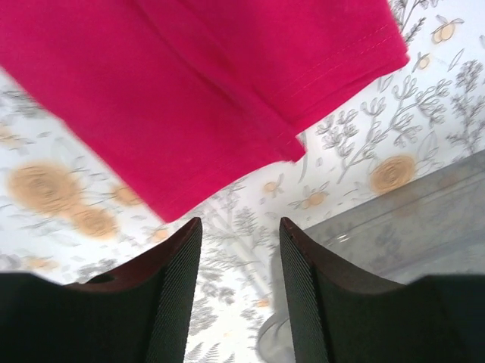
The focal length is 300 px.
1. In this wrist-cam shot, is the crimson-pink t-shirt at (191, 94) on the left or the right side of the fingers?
left
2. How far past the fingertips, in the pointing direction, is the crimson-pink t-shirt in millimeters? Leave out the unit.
77
